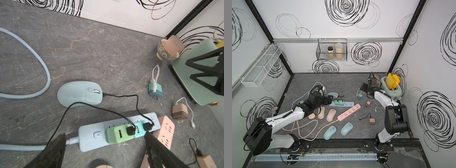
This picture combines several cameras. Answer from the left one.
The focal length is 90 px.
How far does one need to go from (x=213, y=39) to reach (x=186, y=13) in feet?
0.910

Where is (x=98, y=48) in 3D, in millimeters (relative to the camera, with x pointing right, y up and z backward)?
(-53, 125, -352)

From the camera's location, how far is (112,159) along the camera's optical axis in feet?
0.710

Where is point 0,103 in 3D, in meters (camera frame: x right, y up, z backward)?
(-0.218, -0.037, -0.168)

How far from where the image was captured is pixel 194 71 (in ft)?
1.411

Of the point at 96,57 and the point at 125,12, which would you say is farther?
the point at 125,12

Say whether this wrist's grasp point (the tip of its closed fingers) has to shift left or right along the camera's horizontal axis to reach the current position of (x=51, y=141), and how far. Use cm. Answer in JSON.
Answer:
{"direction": "left", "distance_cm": 11.4}

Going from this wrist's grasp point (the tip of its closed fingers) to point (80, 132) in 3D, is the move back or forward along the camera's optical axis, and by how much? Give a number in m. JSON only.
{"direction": "forward", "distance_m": 0.092}

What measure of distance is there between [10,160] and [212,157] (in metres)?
0.584

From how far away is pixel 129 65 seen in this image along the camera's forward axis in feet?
1.278

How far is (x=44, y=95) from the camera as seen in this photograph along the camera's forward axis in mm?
208

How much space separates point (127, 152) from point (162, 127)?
127 mm

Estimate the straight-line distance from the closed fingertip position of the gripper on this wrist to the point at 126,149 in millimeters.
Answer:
185

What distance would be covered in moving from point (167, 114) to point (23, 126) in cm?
41.8

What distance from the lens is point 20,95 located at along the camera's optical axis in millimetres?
182

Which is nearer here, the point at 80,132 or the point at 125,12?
the point at 80,132

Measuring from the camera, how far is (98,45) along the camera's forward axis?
0.360 metres

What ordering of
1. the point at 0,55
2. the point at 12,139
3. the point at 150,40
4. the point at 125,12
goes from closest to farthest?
the point at 12,139, the point at 0,55, the point at 125,12, the point at 150,40

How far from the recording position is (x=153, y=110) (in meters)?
0.341

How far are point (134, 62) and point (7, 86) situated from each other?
39.6cm

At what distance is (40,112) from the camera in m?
0.192

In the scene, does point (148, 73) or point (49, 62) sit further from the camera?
point (148, 73)

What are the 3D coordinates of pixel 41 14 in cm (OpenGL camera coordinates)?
(-24.0, 22.0, -30.4)

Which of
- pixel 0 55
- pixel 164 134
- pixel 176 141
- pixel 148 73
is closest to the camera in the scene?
pixel 0 55

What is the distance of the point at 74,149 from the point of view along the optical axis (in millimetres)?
193

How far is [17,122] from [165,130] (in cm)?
36.1

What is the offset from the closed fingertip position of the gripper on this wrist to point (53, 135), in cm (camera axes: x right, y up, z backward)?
(-11.3, -4.8, -9.1)
